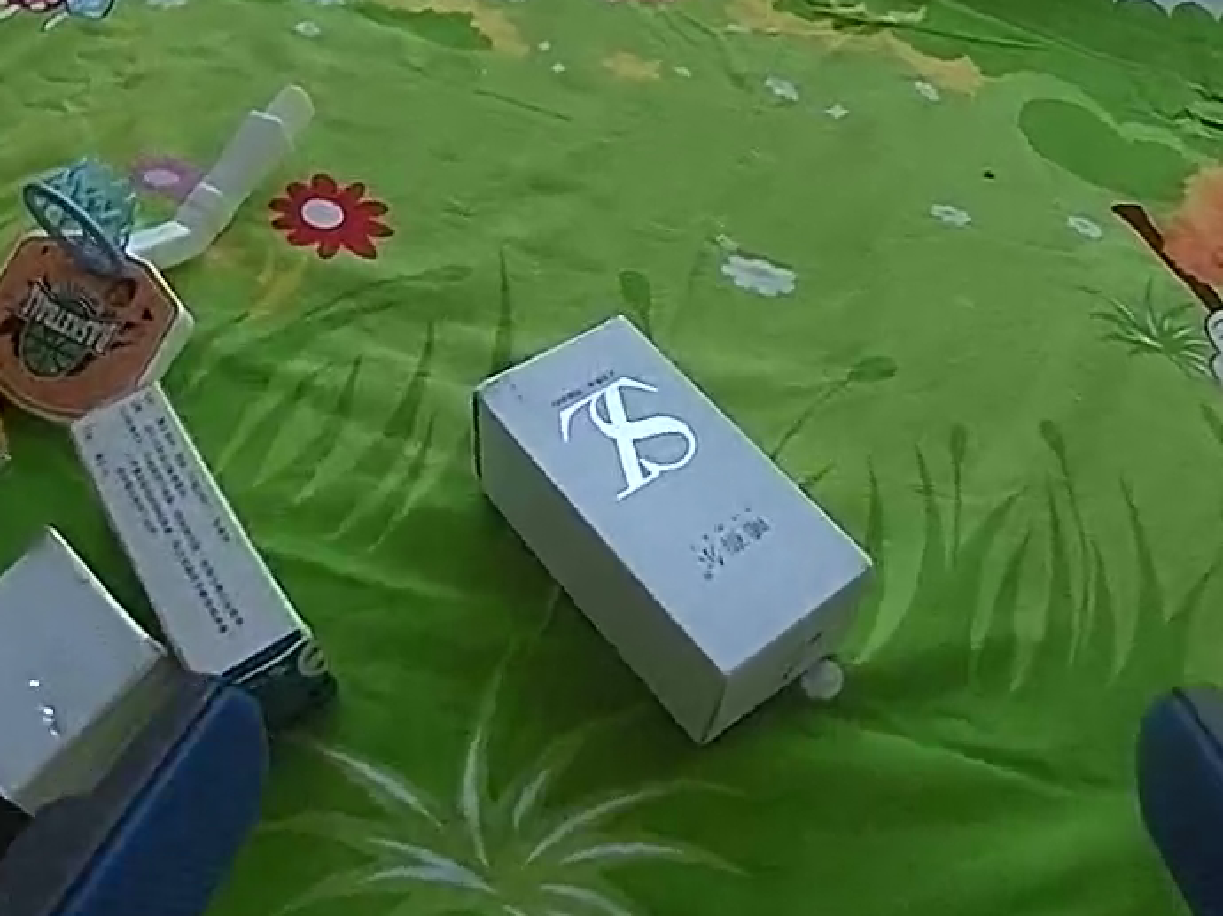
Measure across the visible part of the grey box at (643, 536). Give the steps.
True size ~ 5.2 cm
Opposite edges: (570, 600), (753, 443)
Size in the image = sqrt((753 - 570)**2 + (600 - 443)**2) = 241 px
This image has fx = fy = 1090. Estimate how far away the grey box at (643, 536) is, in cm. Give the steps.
Distance = focal length * true size / size in the image = 1090 * 5.2 / 241 = 23.5 cm
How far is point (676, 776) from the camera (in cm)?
22.0
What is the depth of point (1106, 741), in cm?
23.9
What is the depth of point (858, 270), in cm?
32.7
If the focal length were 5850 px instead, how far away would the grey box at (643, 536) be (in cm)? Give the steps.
Distance = focal length * true size / size in the image = 5850 * 5.2 / 241 = 126.2 cm
